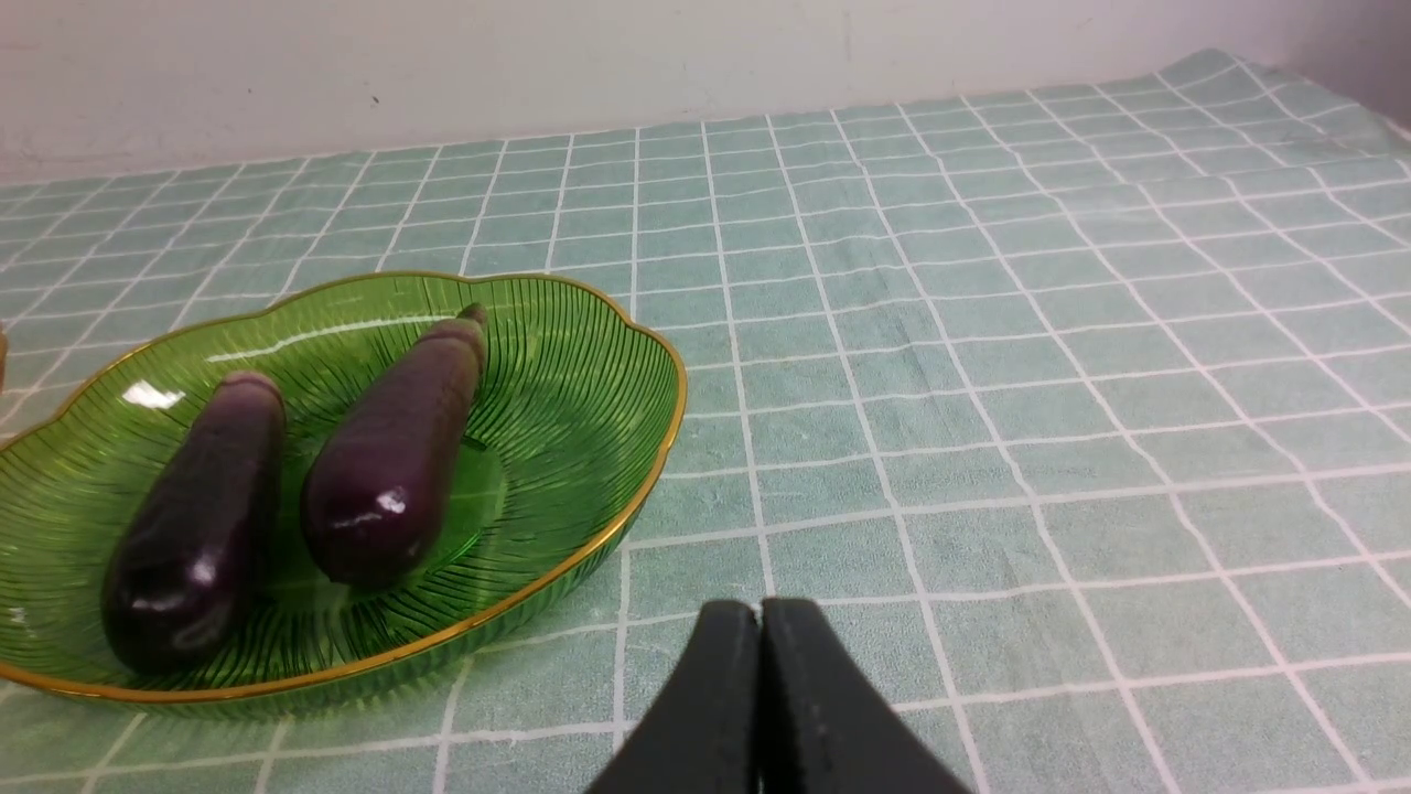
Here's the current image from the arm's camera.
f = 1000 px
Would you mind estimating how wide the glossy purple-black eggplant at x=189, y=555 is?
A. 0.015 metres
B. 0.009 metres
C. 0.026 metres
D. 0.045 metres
D. 0.045 metres
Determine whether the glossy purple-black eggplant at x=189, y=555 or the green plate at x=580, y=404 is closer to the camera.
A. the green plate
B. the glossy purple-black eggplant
B. the glossy purple-black eggplant
